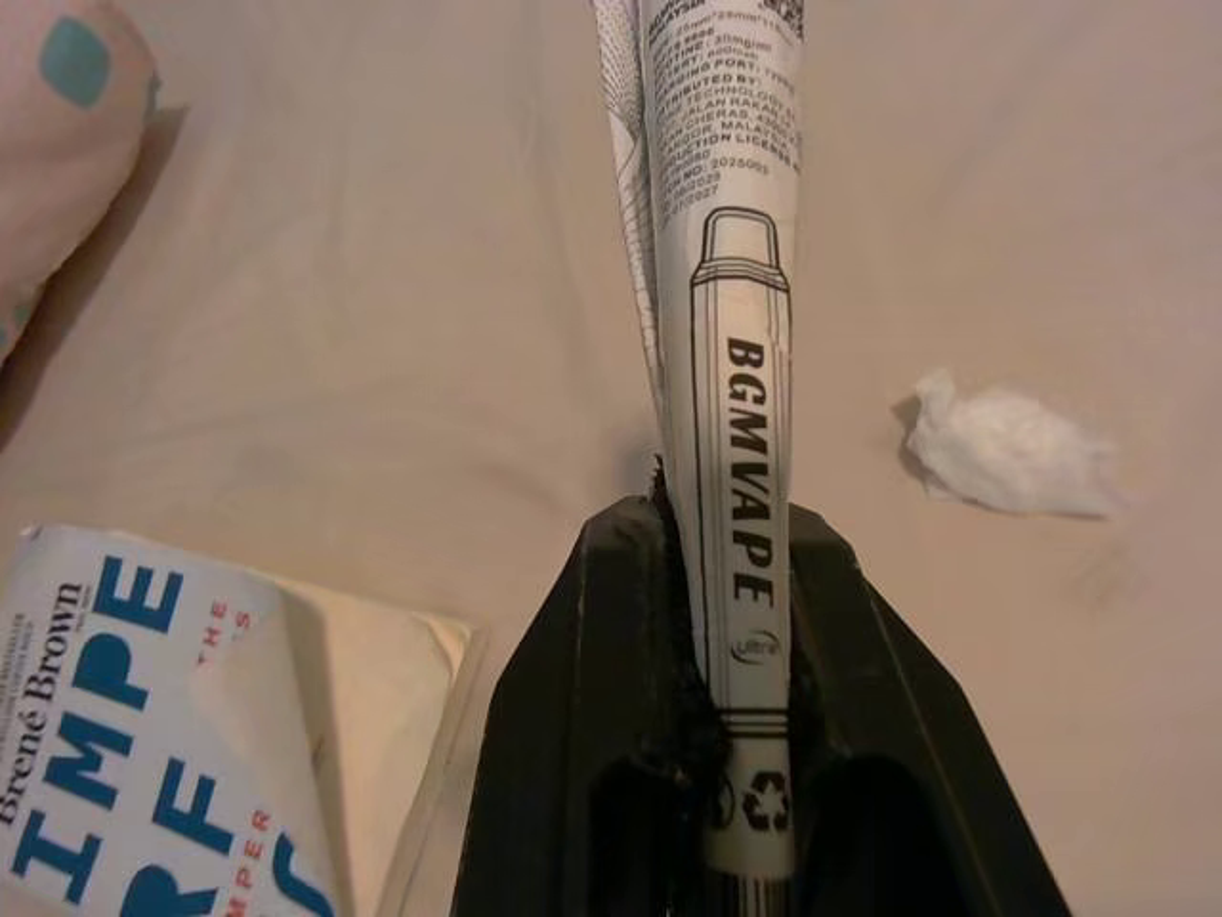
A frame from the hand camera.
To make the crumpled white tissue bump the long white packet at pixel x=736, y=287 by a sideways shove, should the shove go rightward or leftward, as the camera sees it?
leftward
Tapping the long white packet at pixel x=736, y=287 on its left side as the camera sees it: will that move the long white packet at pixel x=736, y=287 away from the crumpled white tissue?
no
